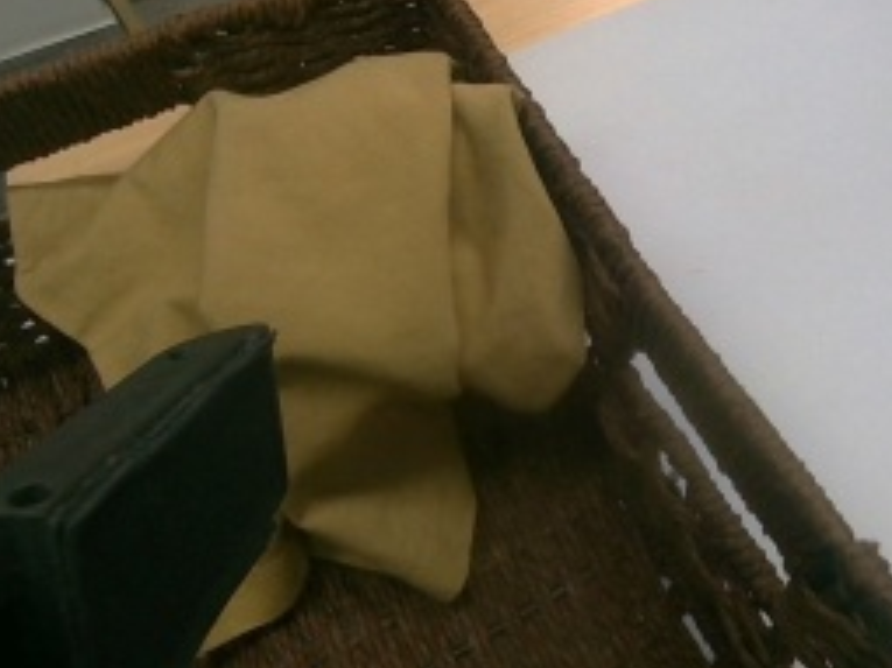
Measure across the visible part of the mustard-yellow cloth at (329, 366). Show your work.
Physical span ≈ 15.8 cm
Endpoints: (230, 95), (409, 581)
Apparent span = √((409 − 230)² + (581 − 95)²) = 518 px
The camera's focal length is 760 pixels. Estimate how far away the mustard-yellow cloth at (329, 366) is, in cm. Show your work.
Depth = focal length × physical span ÷ apparent span = 760 × 15.8 ÷ 518 = 23.2 cm
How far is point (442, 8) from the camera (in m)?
0.248
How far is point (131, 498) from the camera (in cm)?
6.4
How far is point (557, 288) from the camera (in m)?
0.215
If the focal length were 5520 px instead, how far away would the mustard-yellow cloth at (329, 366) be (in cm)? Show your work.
Depth = focal length × physical span ÷ apparent span = 5520 × 15.8 ÷ 518 = 168.4 cm
